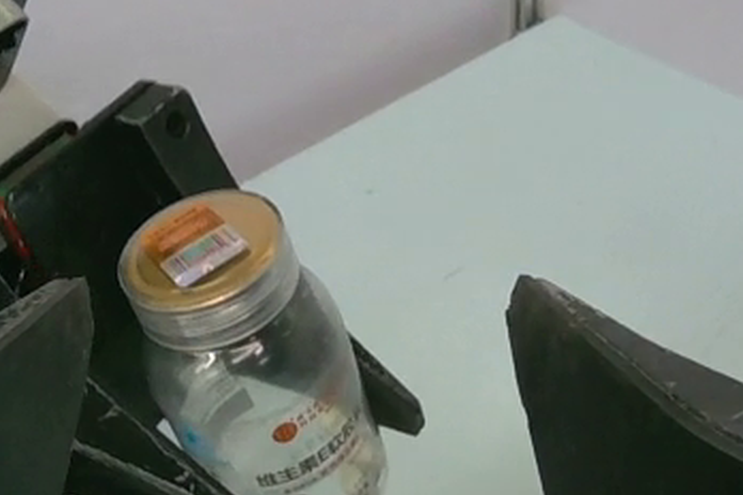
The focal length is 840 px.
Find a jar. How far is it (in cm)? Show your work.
Pixel: (255, 378)
Opposite edges: (167, 418), (345, 329)
Apparent size = √((345 - 167)² + (418 - 329)²) = 199 px
True size ≈ 4.8 cm
Distance = focal length × true size / apparent size = 840 × 4.8 / 199 = 20.3 cm
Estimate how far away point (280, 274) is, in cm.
18.7
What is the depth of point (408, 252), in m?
0.774
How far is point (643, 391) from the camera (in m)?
0.091
